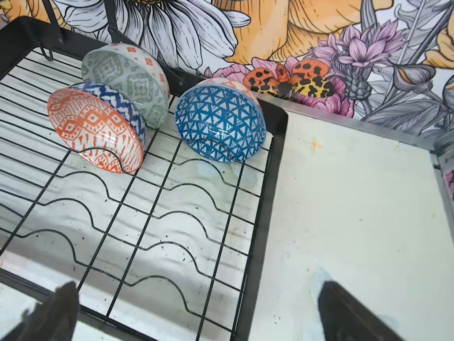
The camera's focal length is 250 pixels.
**Question:** Moving sideways, through which edge could the patterned grey-green bowl @ 117,65 leave the frame only after the longer trip: left or right? Return JSON.
**Answer:** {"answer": "right"}

**Question:** To keep the patterned grey-green bowl @ 117,65 in view, which half of the photo should you cover, the left or right? Return JSON.
**Answer:** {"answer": "right"}

